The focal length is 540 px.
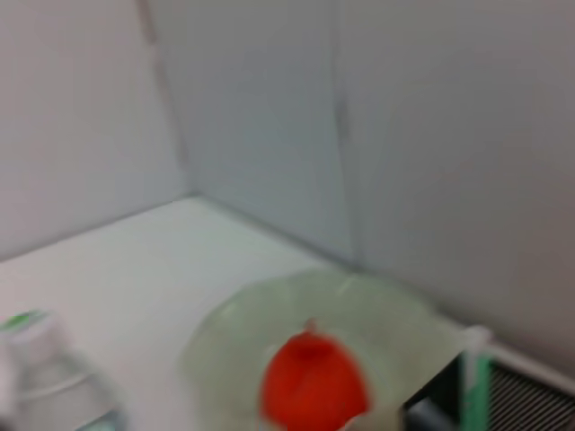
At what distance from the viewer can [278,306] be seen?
1.740 feet

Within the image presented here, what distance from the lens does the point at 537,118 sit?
399 millimetres

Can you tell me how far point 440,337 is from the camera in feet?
1.499

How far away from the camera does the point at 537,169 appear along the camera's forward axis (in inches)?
16.35

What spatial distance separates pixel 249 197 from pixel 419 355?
39.8 centimetres

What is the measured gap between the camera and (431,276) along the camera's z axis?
0.555m

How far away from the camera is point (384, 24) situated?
47.4 cm

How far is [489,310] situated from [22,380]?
0.393 meters

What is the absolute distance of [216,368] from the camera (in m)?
0.479

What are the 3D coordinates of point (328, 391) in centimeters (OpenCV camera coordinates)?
(2.5, 12.7, 39.5)

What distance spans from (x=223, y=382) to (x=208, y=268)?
0.249 m

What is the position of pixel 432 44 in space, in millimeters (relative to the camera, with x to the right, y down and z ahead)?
(112, -140, 443)

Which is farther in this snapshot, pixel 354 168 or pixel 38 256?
pixel 38 256

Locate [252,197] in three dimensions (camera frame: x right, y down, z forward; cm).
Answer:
(-6.1, -2.7, 79.0)

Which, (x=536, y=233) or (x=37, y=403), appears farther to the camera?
(x=536, y=233)

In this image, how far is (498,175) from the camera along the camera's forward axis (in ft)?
1.460

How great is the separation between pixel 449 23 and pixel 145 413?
413 millimetres

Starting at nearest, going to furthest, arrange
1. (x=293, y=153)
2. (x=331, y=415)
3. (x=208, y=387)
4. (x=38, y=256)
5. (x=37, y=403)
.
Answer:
(x=37, y=403), (x=331, y=415), (x=208, y=387), (x=293, y=153), (x=38, y=256)

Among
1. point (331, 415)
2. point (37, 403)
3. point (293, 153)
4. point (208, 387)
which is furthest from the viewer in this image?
point (293, 153)

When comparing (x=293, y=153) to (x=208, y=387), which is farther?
(x=293, y=153)

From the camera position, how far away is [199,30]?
0.719m

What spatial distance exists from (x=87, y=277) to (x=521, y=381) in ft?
1.861

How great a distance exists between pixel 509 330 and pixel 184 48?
558 mm
